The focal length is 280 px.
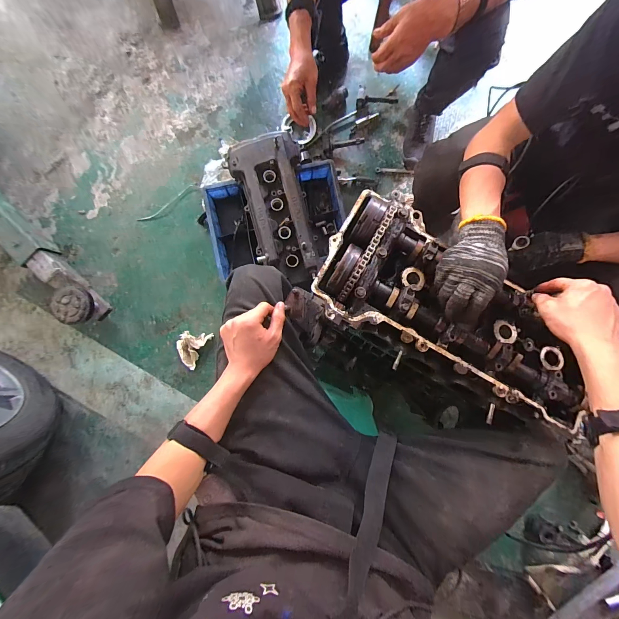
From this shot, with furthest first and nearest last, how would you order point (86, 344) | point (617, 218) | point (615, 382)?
1. point (86, 344)
2. point (617, 218)
3. point (615, 382)

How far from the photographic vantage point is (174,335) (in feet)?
3.128

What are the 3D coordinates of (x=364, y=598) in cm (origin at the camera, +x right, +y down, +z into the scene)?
(6.4, 33.4, 32.4)

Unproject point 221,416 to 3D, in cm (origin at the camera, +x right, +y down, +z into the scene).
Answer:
(-11.7, 14.2, 37.4)

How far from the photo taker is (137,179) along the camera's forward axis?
999mm

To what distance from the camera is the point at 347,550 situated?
0.335m

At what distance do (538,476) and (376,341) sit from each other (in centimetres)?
34.6

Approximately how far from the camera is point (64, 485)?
832 millimetres

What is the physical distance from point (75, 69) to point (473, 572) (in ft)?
7.515

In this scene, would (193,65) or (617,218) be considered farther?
(193,65)

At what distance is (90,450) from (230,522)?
32.83 inches

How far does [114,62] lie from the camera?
104.4 centimetres

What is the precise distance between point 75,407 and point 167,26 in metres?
1.374

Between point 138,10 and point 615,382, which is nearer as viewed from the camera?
point 615,382

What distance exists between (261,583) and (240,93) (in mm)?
1316

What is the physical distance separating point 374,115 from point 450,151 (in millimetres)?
568

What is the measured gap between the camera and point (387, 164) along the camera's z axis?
1.004m

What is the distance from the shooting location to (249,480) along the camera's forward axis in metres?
0.375

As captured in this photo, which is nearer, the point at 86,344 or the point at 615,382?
the point at 615,382

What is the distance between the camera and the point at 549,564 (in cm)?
88.7

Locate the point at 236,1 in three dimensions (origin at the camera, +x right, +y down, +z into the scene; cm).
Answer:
(-27.6, -116.3, 106.1)

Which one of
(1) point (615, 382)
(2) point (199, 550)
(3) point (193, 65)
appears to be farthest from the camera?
(3) point (193, 65)

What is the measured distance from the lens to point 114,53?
104.4 centimetres
